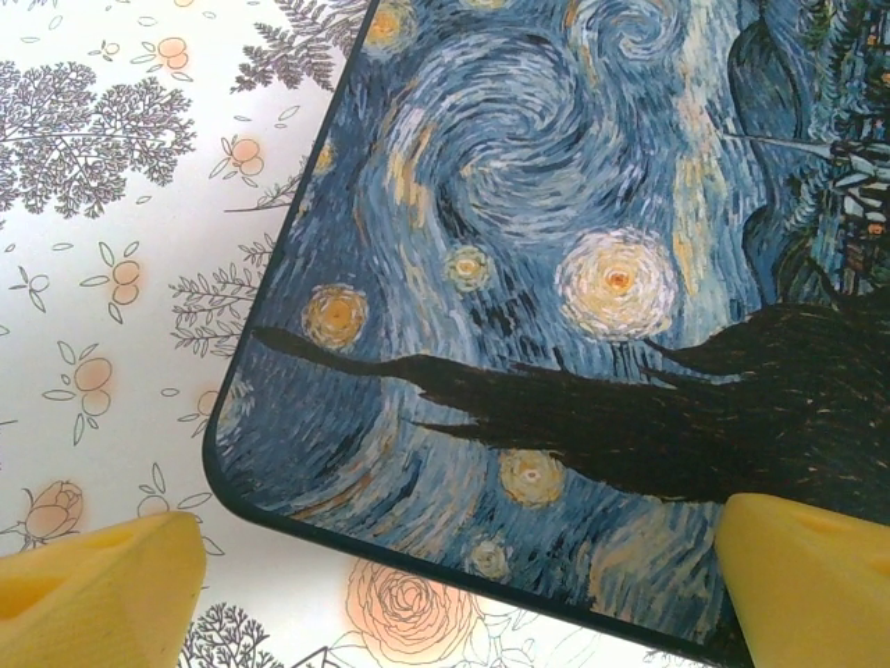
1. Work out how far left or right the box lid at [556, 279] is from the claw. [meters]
0.020 meters to the right
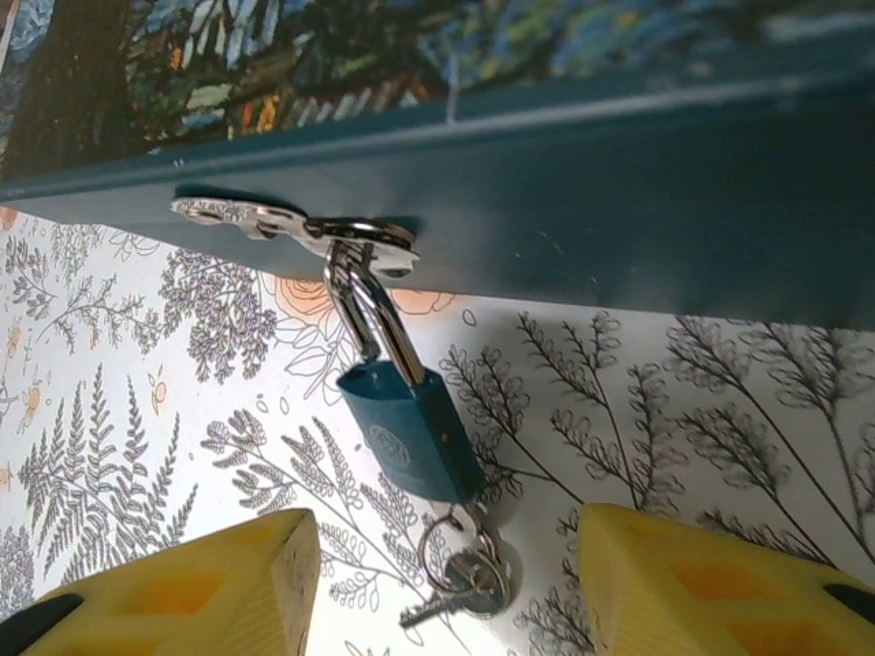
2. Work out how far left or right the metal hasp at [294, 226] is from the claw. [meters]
0.020 meters to the left
